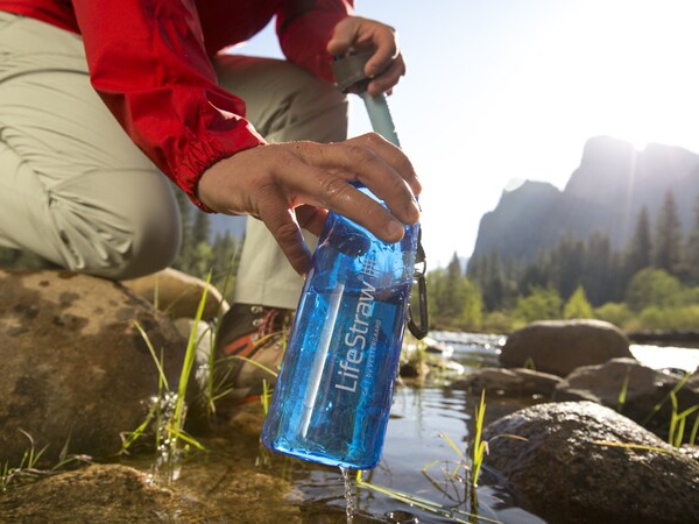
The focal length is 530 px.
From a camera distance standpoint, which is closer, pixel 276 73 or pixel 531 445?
pixel 531 445

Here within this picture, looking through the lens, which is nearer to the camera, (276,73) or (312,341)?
(312,341)

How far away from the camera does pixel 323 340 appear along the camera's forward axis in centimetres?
122

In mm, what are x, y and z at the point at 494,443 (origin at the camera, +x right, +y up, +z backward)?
(661, -824, -2363)

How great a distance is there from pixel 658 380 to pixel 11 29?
4.57 meters

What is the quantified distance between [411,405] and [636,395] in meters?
1.65

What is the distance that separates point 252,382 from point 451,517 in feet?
4.88

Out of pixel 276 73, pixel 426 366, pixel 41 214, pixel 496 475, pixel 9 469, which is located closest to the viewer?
pixel 9 469

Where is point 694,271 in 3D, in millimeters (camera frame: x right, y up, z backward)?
(49031, -1400, -72287)

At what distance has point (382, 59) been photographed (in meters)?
2.27

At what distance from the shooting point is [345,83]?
91.9 inches

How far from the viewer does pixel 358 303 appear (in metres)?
1.22

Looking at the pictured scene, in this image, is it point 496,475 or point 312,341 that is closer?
point 312,341

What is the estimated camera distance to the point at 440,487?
6.05 ft

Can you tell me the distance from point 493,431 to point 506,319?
5649 cm

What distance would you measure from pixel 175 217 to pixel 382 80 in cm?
131

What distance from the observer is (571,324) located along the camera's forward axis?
944 cm

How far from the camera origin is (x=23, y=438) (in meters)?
1.90

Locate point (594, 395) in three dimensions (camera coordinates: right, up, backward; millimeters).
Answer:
(1854, -1008, -3886)

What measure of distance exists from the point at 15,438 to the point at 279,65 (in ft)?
7.60

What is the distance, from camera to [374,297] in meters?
1.23

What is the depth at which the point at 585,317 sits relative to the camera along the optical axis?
1583 inches

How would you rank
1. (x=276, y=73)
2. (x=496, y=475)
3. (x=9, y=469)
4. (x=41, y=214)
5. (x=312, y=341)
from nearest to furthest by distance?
(x=312, y=341), (x=9, y=469), (x=496, y=475), (x=41, y=214), (x=276, y=73)
